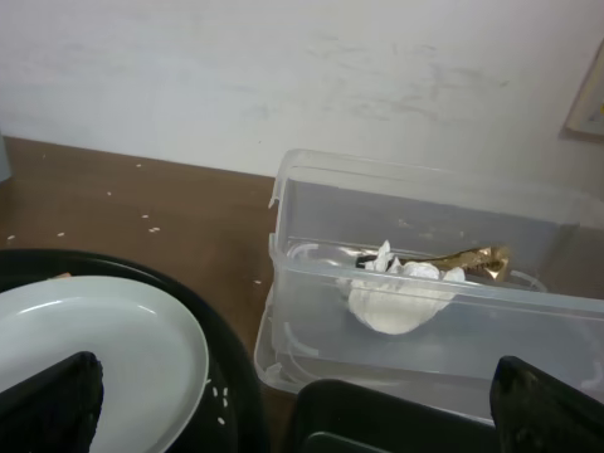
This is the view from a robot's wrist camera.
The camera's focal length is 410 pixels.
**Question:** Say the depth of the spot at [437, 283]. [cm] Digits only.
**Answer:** 26.3

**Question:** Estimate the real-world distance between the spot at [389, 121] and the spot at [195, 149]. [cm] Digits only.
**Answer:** 29.0

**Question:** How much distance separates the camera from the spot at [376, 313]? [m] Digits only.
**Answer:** 0.284

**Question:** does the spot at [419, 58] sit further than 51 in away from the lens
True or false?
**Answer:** false

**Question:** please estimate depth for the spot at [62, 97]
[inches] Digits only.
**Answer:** 23.2

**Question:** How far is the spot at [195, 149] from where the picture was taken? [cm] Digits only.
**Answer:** 61.8

